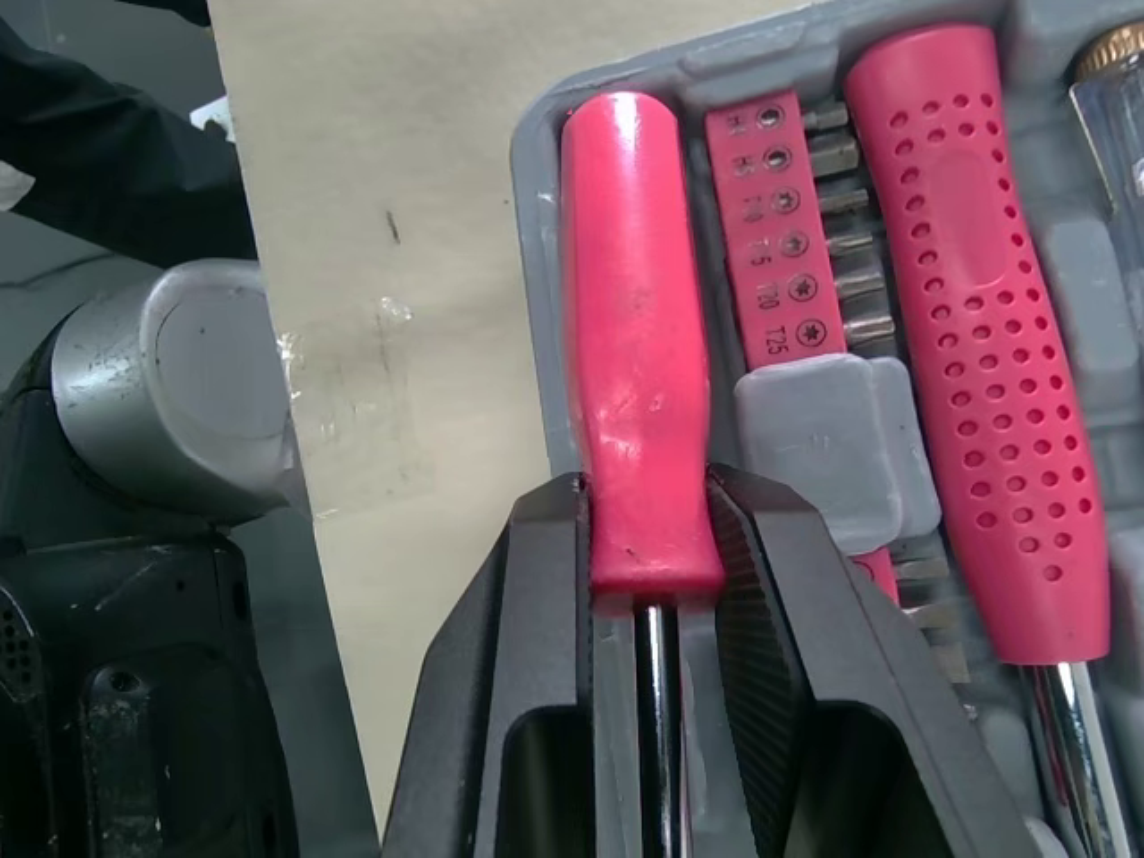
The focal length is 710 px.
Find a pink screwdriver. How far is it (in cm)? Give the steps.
Location: (628, 324)
Endpoints: (584, 479), (704, 470)
Size in pixels = sqrt((704 - 584)^2 + (479 - 470)^2) = 120 px
True size: about 1.6 cm
Distance from the camera = focal length * true size / size in pixels = 710 * 1.6 / 120 = 9.5 cm
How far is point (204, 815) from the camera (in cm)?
19.7
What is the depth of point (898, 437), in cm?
11.3
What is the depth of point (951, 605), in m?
0.110
